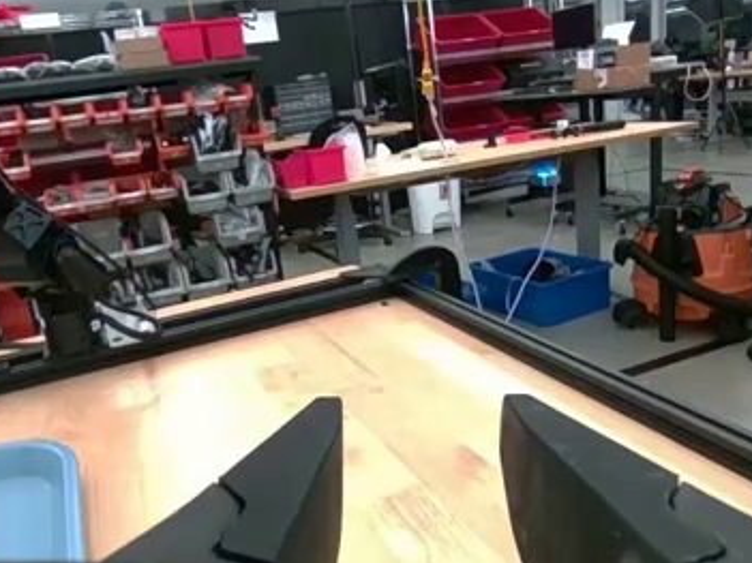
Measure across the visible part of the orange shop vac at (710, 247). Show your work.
True span ~ 52.3 cm
Edge pixels: (710, 178), (710, 324)
Apparent span = 324 - 178 = 146 px
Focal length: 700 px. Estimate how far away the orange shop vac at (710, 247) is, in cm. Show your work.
Distance from the camera = focal length * true span / apparent span = 700 * 52.3 / 146 = 250.8 cm
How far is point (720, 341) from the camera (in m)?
2.47
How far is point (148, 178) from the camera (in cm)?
222.4
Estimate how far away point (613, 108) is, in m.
3.66
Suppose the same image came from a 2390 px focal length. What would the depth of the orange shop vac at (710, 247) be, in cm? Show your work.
Distance from the camera = focal length * true span / apparent span = 2390 * 52.3 / 146 = 856.1 cm
